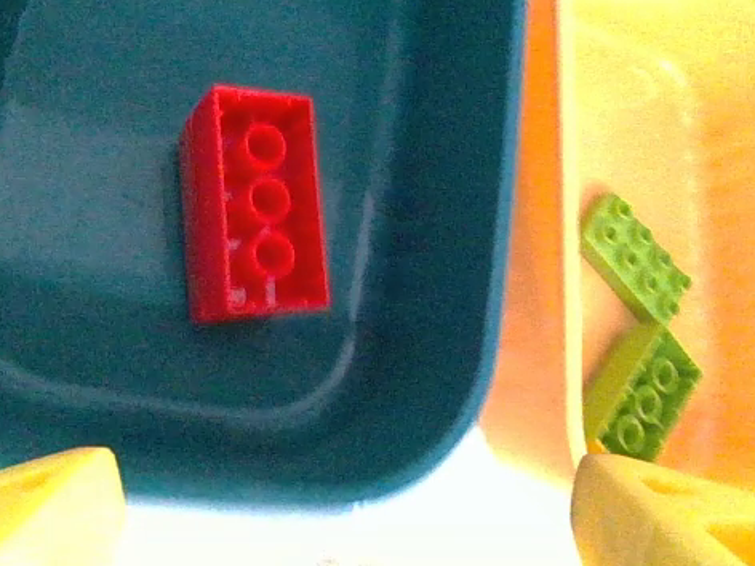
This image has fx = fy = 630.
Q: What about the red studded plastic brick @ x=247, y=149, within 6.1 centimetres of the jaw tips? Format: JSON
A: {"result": false}
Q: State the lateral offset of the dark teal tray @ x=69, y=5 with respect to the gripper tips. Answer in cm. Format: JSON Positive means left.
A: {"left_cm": 9.3}
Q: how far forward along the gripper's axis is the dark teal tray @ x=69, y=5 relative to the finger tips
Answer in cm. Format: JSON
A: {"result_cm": 15.4}
